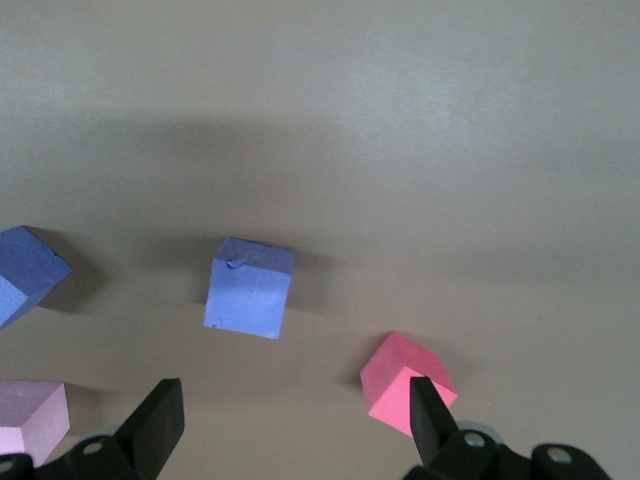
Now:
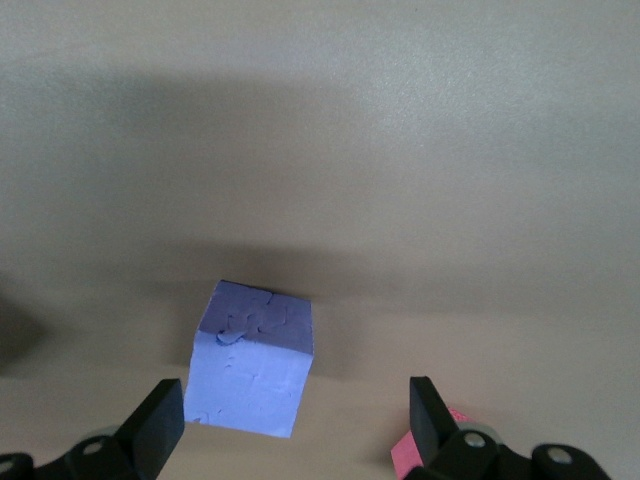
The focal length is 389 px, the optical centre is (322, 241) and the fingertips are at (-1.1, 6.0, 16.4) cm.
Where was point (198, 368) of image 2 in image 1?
[214, 285]
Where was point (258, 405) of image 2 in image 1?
[255, 314]
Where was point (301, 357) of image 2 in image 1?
[283, 276]
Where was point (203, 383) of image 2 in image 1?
[218, 296]
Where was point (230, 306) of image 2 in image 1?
[236, 249]
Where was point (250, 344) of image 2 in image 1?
[249, 267]
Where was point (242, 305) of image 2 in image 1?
[244, 249]
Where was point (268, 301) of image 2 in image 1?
[262, 249]
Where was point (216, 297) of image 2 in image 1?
[226, 245]
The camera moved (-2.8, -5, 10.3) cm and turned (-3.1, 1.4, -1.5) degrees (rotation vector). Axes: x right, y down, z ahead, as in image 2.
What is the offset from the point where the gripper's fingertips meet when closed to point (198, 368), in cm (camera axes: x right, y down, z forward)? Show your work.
Match in image 1: (214, 285)
Lens distortion: small
Corrected for the turn = (214, 285) rotated by (3.1, -1.4, 1.5) degrees = (203, 261)
Shift in y = 261 - 368 = -107 px
Pixels from centre = 261 - 241 = 20 px
Depth = (focal length * move down - pixels from centre * move ahead) / shift = (389 * (-5) - 20 * 10.3) / (-107) = (-1945 - 206) / (-107) = -2151 / (-107) = 20.1 cm
Right of the camera = (x - centre x) * depth / focal length = (198 - 322) * 20.1 / 389 = -6.4 cm
Down from the camera = (y - centre y) * depth / focal length = (368 - 241) * 20.1 / 389 = 6.6 cm
From the fingertips = (right, down, depth) - fingertips = (-6.4, 6.6, 20.1) - (-1.1, 6.0, 16.4) = (-5.3, 0.6, 3.7) cm
Between the fingers? no
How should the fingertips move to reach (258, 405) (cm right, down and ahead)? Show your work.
Match in image 1: (255, 314)
Lens distortion: small
Corrected for the turn = (255, 314) rotated by (3.1, -1.4, 1.5) degrees = (244, 291)
Shift in y = 291 - 405 = -114 px
Pixels from centre = 291 - 241 = 50 px
Depth = (focal length * move down - pixels from centre * move ahead) / shift = (389 * (-5) - 50 * 10.3) / (-114) = (-1945 - 515) / (-114) = -2460 / (-114) = 21.6 cm
Right of the camera = (x - centre x) * depth / focal length = (258 - 322) * 21.6 / 389 = -3.6 cm
Down from the camera = (y - centre y) * depth / focal length = (405 - 241) * 21.6 / 389 = 9.1 cm
From the fingertips = (right, down, depth) - fingertips = (-3.6, 9.1, 21.6) - (-1.1, 6.0, 16.4) = (-2.5, 3.1, 5.2) cm
Between the fingers? no
